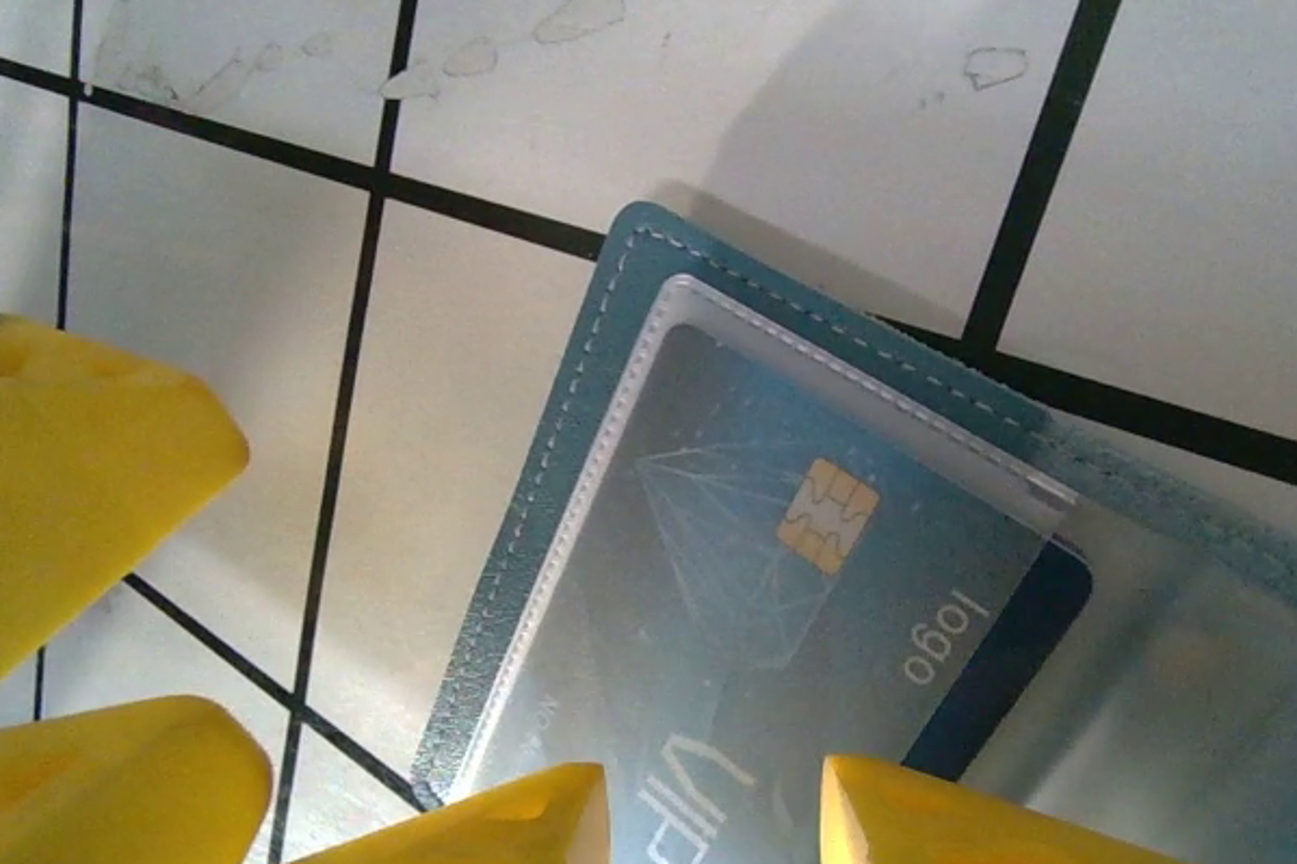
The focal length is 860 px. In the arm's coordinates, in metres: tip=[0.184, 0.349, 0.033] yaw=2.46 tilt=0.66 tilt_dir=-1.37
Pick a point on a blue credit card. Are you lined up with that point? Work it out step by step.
Blue credit card: at (776, 594)
Spot straight below the gripper: (761, 767)
Error right in the picture ≈ 0.002 m
Error up in the picture ≈ 0.021 m
Picture right, in the arm's axes = (cos(yaw), sin(yaw)) = (cos(2.46), sin(2.46)) = (-0.777, 0.630)
Picture up, in the arm's axes = (-sin(yaw), cos(yaw)) = (-0.630, -0.777)
Move = error right × picture right + error up × picture up = 0.002 × (-0.777, 0.630) + 0.021 × (-0.630, -0.777) = (-0.015, -0.015) m
Goal = tip + move = (0.184, 0.349) + (-0.015, -0.015) = (0.169, 0.334) m
Length of the move = √((-0.015)² + (-0.015)²) = 0.021 m
Lined up (within 0.02 m)? 0.021 ≥ 0.02, so no
